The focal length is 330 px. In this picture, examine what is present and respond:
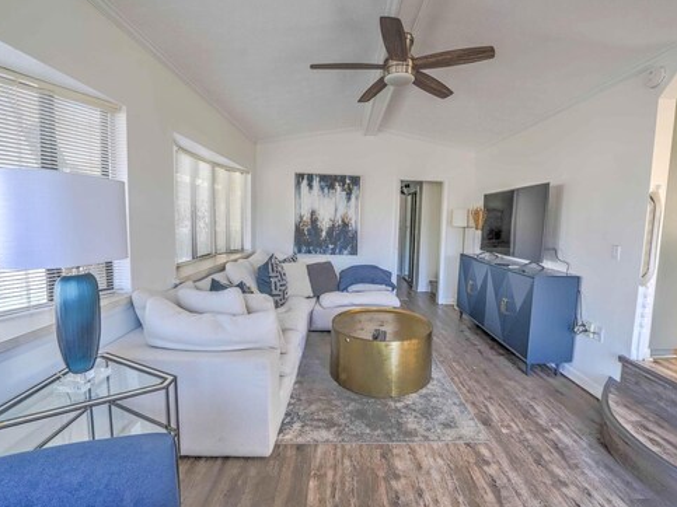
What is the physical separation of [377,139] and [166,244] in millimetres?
3753

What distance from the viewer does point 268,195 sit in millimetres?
5381

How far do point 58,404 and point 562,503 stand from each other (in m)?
2.32

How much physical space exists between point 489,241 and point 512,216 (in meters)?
0.54

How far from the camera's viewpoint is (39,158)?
1871mm

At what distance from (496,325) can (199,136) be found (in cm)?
350

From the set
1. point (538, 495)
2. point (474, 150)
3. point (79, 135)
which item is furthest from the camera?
point (474, 150)

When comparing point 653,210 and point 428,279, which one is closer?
point 653,210

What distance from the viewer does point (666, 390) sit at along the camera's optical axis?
196 cm

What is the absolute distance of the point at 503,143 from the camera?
4.32m

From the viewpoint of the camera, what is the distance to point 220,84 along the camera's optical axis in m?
3.06

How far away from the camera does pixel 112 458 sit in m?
0.92

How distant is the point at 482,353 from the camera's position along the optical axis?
333 centimetres

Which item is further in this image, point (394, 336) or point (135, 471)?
point (394, 336)

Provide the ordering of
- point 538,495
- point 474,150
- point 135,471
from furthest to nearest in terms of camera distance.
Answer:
point 474,150
point 538,495
point 135,471

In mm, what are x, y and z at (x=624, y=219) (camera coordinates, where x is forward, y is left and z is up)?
(2331, -2178, 264)

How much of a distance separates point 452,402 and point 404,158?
13.1 ft

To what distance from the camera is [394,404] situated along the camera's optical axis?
7.96ft

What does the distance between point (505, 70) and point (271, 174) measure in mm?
3651

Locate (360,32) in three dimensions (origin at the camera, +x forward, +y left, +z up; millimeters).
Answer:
(2380, -177, 1610)

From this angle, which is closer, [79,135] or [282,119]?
[79,135]

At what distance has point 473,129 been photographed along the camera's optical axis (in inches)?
170

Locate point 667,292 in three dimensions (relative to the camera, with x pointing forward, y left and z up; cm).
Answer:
(242, -262, -30)
